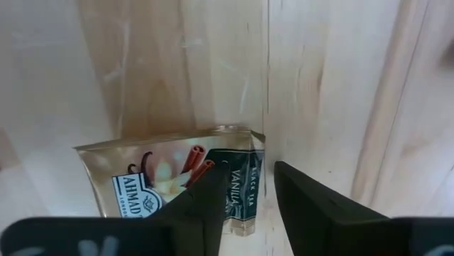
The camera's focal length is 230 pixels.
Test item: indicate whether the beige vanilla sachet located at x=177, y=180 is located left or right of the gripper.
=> Left.
